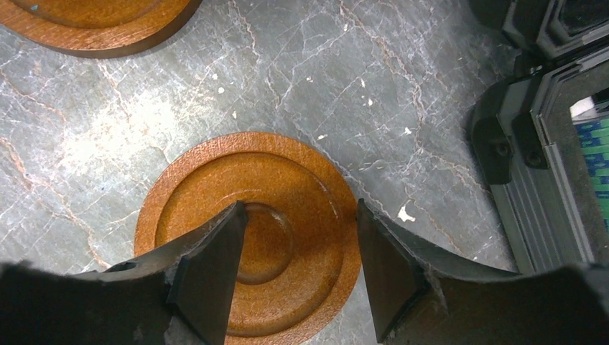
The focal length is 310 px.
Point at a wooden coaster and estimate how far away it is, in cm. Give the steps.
Pixel: (256, 168)
Endpoints: (179, 157), (338, 310)
Apparent span = √((338 - 179)² + (310 - 157)²) = 221 px
Actual span ≈ 11.0 cm
Depth = focal length × actual span / apparent span = 310 × 11.0 / 221 = 15.4 cm
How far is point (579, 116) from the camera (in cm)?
13.6
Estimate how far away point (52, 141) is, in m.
0.144
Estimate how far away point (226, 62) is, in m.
0.154
